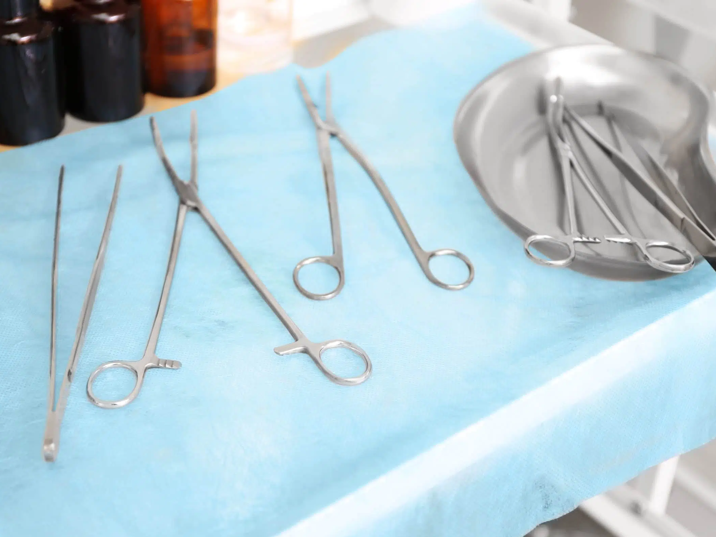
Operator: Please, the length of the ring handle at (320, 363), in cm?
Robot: 5.7 centimeters
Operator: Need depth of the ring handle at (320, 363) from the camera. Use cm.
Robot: 79.0 centimeters
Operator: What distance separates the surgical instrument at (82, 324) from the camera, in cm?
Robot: 80.1 centimeters
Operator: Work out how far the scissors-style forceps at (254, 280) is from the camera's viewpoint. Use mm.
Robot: 845 millimeters
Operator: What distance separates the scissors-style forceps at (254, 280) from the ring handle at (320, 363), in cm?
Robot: 8.3 centimeters
